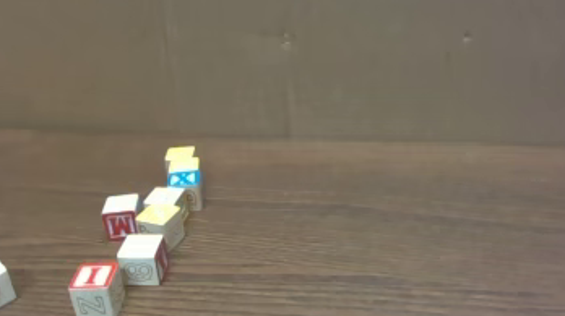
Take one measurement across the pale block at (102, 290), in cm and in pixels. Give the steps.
Real span ≈ 3.9 cm
Endpoints: (69, 290), (124, 290)
Span in pixels = 124 - 69 = 55 px
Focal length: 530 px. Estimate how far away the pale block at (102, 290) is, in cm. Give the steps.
Depth = focal length · real span / span in pixels = 530 · 3.9 / 55 = 37.6 cm
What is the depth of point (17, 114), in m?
0.797
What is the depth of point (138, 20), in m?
0.659
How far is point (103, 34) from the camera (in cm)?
68.6
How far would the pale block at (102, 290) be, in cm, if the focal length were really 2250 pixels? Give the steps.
Depth = focal length · real span / span in pixels = 2250 · 3.9 / 55 = 159.5 cm
